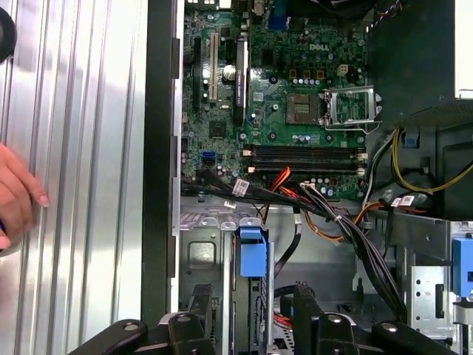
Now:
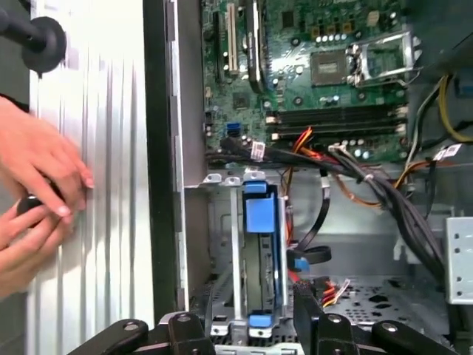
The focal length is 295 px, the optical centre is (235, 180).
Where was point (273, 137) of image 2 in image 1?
[249, 170]
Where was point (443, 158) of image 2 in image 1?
[400, 206]
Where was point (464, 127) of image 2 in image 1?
[407, 173]
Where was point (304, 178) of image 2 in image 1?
[274, 209]
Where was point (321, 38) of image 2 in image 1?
[298, 80]
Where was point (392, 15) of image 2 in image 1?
[359, 71]
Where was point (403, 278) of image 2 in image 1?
[353, 303]
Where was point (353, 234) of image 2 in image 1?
[311, 263]
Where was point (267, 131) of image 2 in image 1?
[241, 162]
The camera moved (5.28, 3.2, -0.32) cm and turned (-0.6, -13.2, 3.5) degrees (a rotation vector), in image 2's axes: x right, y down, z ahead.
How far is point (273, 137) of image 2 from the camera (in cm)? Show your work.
Same point in image 1: (249, 170)
Lens distortion: small
With the camera's turn undone = (249, 170) rotated by (0.6, 13.2, -3.5) degrees = (318, 163)
Disparity in x = 318 - 273 = 45 px
Pixels from centre = 318 - 235 = 83 px
Depth = (focal length * move right - pixels from centre * move ahead) / disparity = (295 * 5.28 - 83 * (-0.32)) / 45 = (1557.6 - (-26.56)) / 45 = 1584.16 / 45 = 35.2 cm
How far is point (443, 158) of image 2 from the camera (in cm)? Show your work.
Same point in image 1: (400, 206)
Lens distortion: small
With the camera's turn undone = (400, 206) rotated by (0.6, 13.2, -3.5) degrees = (506, 193)
Disparity in x = 506 - 443 = 63 px
Pixels from centre = 506 - 235 = 271 px
Depth = (focal length * move right - pixels from centre * move ahead) / disparity = (295 * 5.28 - 271 * (-0.32)) / 63 = (1557.6 - (-86.72)) / 63 = 1644.32 / 63 = 26.1 cm
